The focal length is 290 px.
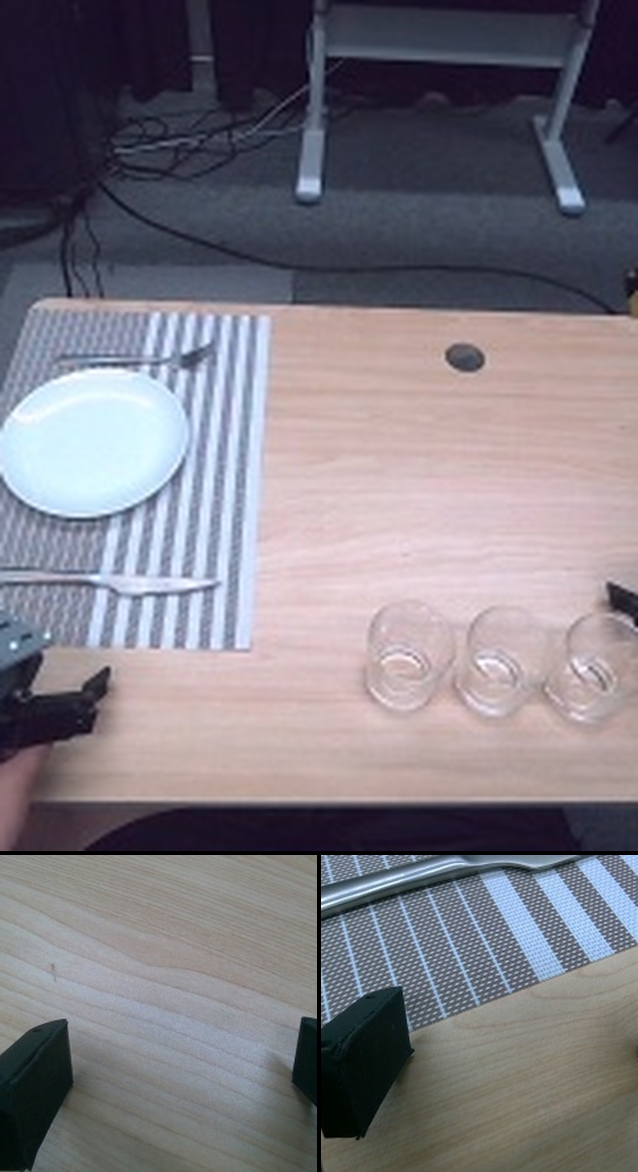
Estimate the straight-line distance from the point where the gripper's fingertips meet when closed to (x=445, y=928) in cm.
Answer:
4.6

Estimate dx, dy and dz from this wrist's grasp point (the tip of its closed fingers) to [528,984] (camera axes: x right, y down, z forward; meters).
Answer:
(0.003, -0.006, 0.003)

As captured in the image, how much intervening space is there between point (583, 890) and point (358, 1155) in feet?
0.442

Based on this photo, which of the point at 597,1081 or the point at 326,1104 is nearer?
the point at 326,1104

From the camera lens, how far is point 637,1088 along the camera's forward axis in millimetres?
91

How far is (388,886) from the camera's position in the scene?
0.128 metres

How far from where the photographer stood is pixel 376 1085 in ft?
0.252

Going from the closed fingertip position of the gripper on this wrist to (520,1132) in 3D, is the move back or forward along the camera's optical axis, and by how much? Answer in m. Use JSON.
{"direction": "back", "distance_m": 0.017}

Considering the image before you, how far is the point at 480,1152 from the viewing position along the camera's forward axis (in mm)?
88

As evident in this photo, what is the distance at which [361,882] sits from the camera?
0.128 metres

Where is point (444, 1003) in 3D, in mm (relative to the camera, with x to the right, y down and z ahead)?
(-13, -4, 109)

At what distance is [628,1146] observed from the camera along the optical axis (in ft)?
0.278

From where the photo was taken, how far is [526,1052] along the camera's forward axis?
0.325 feet

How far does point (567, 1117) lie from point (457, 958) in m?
0.072

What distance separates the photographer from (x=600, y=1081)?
0.306ft

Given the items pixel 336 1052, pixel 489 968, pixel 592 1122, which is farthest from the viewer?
pixel 489 968

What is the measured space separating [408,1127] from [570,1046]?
0.196 feet

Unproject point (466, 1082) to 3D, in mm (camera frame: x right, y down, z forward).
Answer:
(-4, 23, 97)

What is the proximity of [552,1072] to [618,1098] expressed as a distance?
0.92 inches

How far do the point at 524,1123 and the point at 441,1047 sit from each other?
38mm

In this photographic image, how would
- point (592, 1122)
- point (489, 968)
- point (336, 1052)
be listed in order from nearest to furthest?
point (336, 1052) → point (592, 1122) → point (489, 968)

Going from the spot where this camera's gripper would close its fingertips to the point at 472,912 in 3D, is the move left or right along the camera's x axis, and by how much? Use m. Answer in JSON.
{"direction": "left", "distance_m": 0.019}

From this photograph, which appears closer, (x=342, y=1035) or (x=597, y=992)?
(x=342, y=1035)

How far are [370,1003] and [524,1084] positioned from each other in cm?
5.4

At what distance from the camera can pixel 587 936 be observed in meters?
0.116

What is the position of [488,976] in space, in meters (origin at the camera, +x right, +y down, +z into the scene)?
(0.004, -0.014, 0.112)
